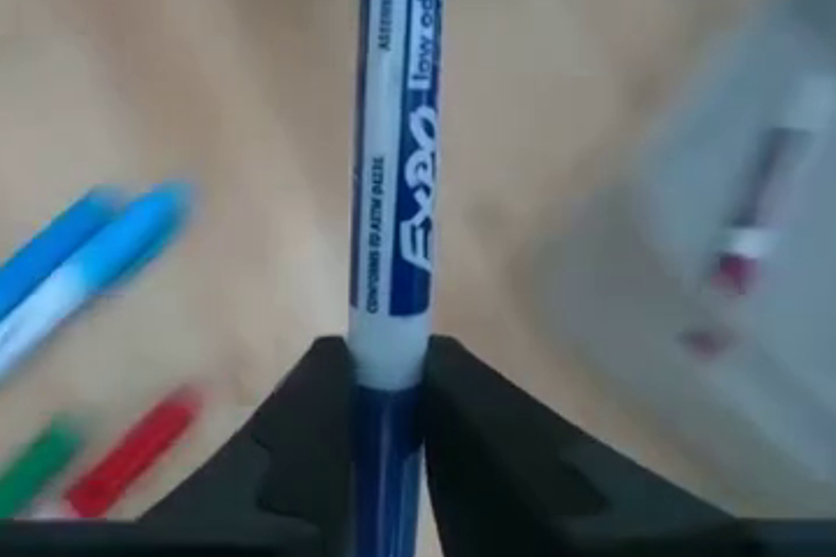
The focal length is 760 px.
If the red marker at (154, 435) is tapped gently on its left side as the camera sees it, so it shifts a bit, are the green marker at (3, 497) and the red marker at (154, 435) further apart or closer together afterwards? further apart
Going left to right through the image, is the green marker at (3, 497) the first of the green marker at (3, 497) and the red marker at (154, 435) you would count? yes
